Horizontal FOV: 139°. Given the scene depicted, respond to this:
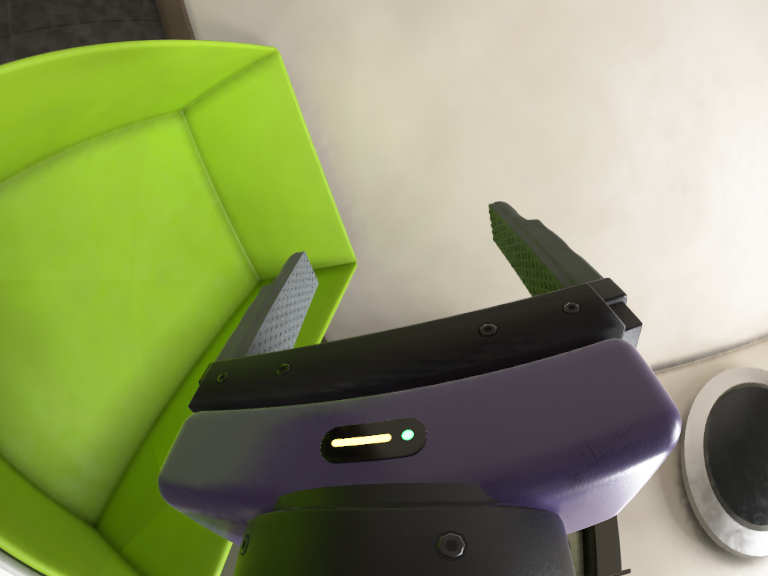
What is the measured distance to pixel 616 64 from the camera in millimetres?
461

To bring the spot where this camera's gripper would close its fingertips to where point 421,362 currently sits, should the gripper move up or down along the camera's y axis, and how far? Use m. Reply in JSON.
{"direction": "down", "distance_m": 0.041}

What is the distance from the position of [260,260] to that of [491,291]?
0.69 meters

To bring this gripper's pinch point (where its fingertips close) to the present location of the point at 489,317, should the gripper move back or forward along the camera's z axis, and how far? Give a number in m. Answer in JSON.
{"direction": "back", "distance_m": 0.113}

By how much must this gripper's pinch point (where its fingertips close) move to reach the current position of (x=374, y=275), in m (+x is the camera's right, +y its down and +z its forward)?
(-0.037, -0.012, 0.751)

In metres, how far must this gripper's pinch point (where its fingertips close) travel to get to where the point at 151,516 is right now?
0.57

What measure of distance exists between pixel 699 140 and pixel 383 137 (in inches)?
34.32

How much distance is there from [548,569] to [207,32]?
1041 mm

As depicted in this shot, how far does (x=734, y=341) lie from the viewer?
762 millimetres

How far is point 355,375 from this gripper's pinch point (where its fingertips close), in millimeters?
126

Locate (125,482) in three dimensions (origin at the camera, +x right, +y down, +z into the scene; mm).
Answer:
(-494, 372, 381)

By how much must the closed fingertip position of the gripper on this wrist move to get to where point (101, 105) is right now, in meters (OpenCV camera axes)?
(-0.475, -0.276, 0.128)

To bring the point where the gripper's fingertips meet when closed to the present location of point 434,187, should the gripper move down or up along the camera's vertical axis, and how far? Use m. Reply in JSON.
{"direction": "up", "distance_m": 0.222}

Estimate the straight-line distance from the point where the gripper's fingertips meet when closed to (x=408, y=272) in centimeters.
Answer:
72.6

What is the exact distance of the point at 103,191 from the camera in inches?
17.82

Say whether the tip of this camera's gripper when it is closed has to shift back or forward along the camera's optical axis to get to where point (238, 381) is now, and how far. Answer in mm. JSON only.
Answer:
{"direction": "back", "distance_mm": 108}

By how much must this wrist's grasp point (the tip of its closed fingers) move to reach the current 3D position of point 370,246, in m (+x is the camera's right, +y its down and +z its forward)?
(-0.046, -0.091, 0.697)

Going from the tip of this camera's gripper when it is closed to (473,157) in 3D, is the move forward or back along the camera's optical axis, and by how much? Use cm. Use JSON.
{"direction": "forward", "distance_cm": 50.1}

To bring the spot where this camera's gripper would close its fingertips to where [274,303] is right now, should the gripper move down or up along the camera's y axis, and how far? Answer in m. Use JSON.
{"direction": "down", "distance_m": 0.032}

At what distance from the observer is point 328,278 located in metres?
0.81
